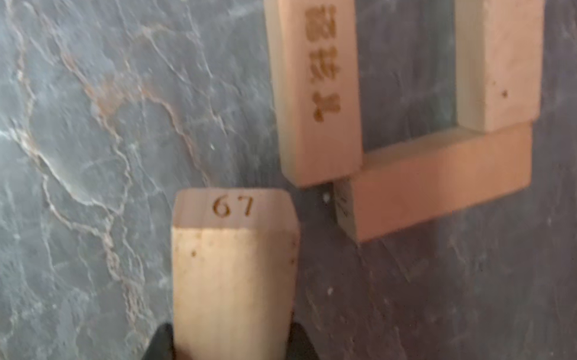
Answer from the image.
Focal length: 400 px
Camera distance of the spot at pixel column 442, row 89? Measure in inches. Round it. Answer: Approximately 6 in.
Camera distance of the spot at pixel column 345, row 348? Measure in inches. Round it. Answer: Approximately 7 in.
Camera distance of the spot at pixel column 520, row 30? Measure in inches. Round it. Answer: Approximately 6 in.
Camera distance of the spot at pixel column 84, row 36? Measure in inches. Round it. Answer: Approximately 4 in.
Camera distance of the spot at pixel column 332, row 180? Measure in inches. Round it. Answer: Approximately 6 in.
